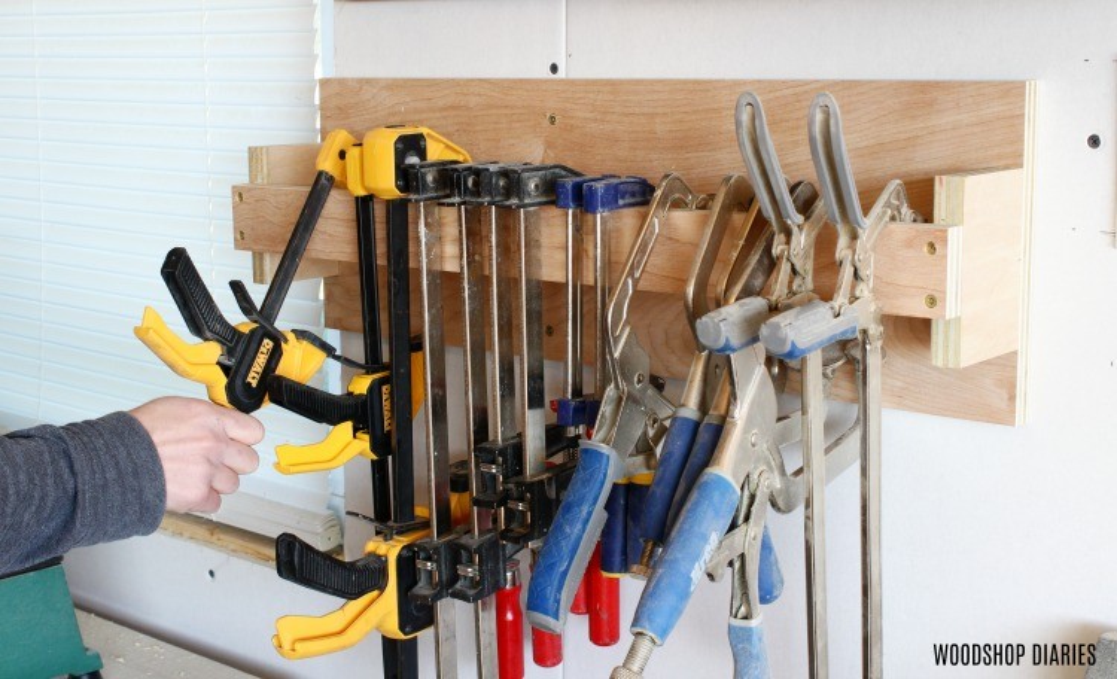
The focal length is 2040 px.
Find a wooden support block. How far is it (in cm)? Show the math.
Position in the image: (980, 267)
Edges: (973, 364), (988, 173)
Size in the image = √((988 − 973)² + (364 − 173)²) = 192 px
Real size ≈ 11.2 cm
Depth = focal length × real size / size in the image = 2040 × 11.2 / 192 = 119.0 cm
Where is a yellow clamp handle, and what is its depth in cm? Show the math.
Position in the image: (212, 352)
Edges: (136, 335), (320, 367)
Size in the image = √((320 − 136)² + (367 − 335)²) = 187 px
Real size ≈ 12.1 cm
Depth = focal length × real size / size in the image = 2040 × 12.1 / 187 = 132.0 cm
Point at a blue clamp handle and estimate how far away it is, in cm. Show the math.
Position in the image: (572, 536)
Edges: (539, 627), (605, 445)
Size in the image = √((605 − 539)² + (627 − 445)²) = 194 px
Real size ≈ 11.8 cm
Depth = focal length × real size / size in the image = 2040 × 11.8 / 194 = 124.1 cm
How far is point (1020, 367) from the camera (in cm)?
125.6
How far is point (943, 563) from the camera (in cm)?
132.7
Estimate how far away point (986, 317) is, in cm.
121.3
